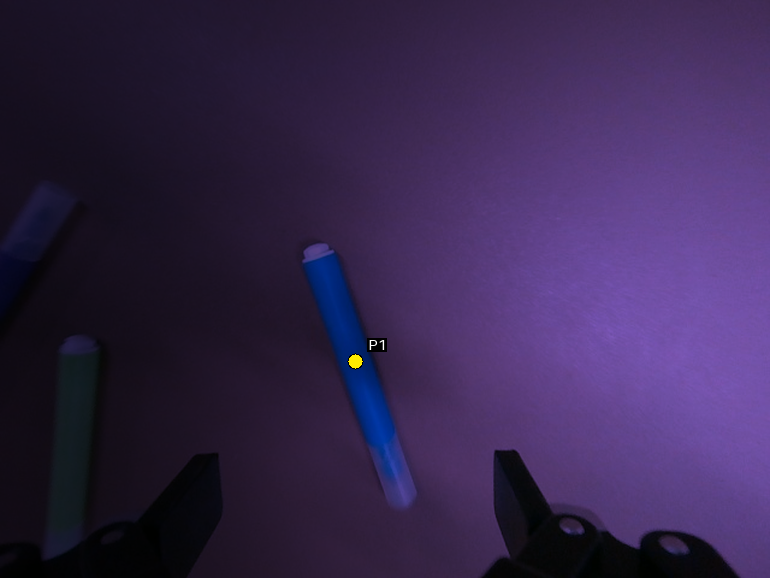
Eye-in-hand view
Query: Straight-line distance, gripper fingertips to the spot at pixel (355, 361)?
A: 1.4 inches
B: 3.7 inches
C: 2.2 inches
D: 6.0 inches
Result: C
